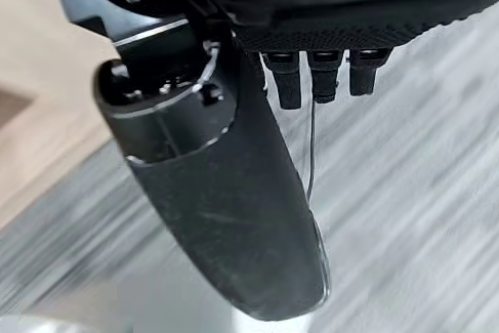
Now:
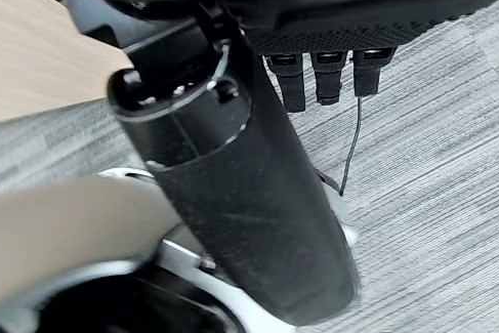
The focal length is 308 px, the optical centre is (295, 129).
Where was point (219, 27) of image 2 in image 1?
on the gripper
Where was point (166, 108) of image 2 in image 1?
moved
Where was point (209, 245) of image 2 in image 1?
on the gripper
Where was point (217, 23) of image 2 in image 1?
on the gripper
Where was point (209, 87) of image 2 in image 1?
moved
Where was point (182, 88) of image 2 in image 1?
moved
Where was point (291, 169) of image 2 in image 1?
on the gripper
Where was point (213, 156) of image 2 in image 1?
on the gripper
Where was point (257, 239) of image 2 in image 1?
on the gripper
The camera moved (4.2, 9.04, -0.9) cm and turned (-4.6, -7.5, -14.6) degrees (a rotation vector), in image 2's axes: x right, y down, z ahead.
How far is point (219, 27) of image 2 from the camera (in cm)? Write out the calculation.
Match in image 1: it moves with the camera, so can't triangulate
Depth ≈ 6.6 cm
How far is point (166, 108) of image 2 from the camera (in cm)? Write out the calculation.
Match in image 1: it moved, so can't triangulate
Depth ≈ 6.5 cm
